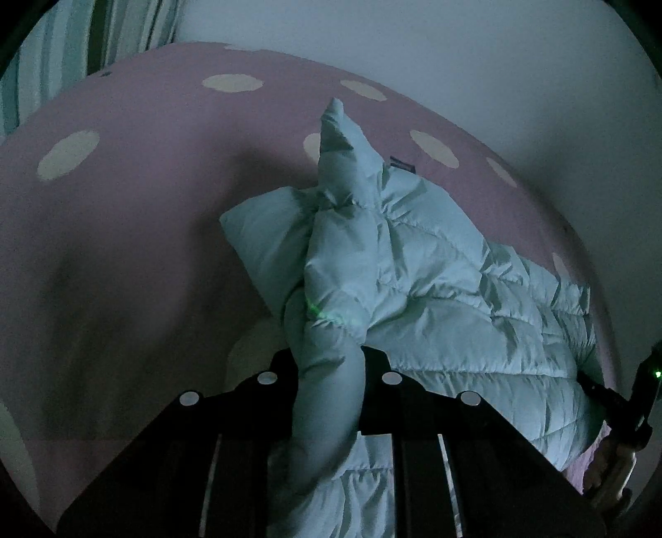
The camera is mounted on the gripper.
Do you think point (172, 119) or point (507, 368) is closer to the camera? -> point (507, 368)
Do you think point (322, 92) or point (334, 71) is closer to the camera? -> point (322, 92)
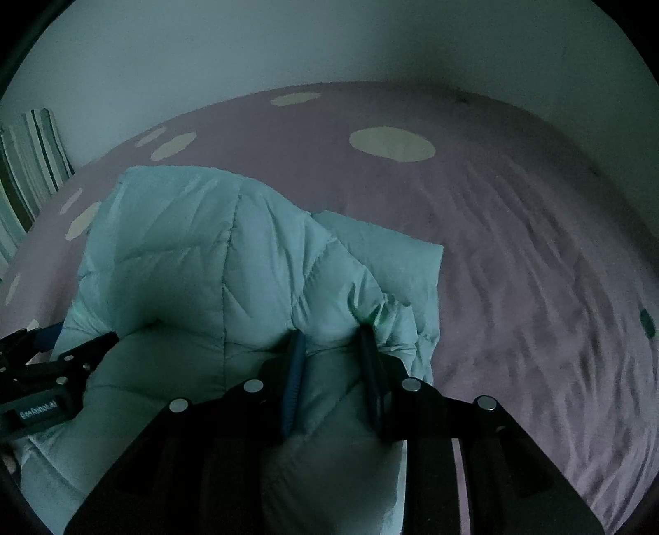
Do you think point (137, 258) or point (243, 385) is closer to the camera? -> point (243, 385)
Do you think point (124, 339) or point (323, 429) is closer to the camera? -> point (323, 429)
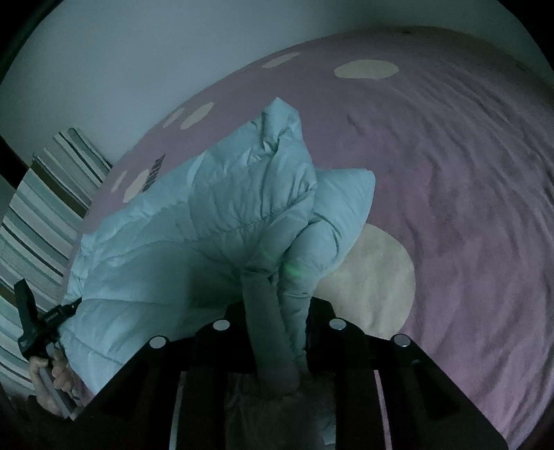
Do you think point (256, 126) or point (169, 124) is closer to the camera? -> point (256, 126)
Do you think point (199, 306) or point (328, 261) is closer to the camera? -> point (328, 261)
